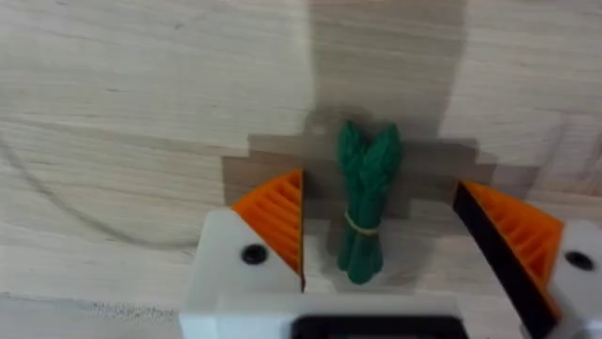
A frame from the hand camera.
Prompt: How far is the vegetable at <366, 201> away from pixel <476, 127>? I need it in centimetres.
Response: Close to 7 centimetres.

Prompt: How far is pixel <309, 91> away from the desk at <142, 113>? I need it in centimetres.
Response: Close to 9 centimetres.

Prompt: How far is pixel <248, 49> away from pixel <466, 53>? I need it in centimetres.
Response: Close to 10 centimetres.

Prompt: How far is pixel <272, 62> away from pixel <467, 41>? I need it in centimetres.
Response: Close to 9 centimetres.

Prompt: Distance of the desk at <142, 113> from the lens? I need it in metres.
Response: I'd say 0.18 metres.

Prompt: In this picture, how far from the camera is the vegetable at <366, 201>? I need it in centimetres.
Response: It's roughly 18 centimetres from the lens.

